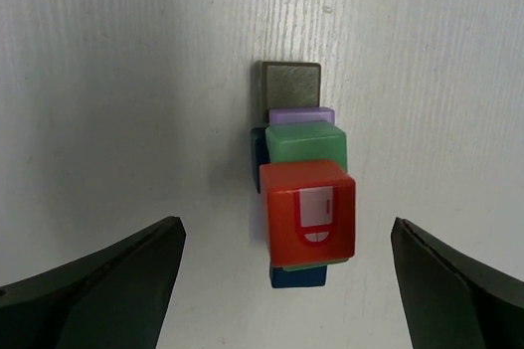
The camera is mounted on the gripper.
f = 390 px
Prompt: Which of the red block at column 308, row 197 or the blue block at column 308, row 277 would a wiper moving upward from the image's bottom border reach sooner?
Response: the blue block

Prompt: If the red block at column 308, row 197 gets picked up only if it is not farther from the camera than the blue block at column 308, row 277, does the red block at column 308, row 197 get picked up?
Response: yes

